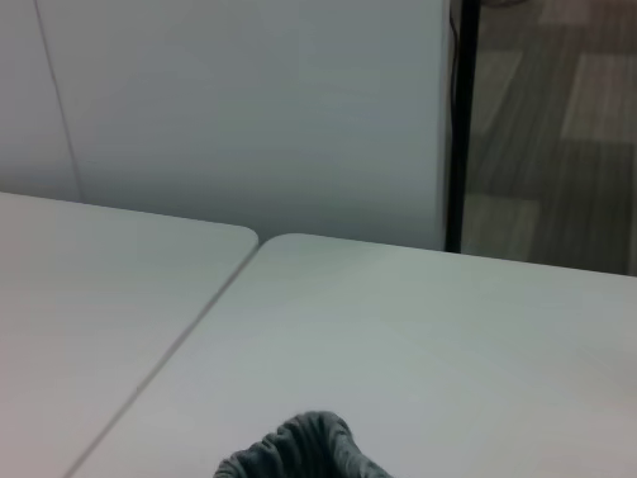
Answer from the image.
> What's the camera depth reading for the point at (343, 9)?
64.6 cm
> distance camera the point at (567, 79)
269.6 cm
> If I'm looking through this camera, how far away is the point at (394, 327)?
59.2 cm
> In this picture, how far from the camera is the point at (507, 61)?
290.6 cm
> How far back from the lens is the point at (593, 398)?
51.4 cm
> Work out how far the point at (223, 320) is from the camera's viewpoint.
61.4 cm
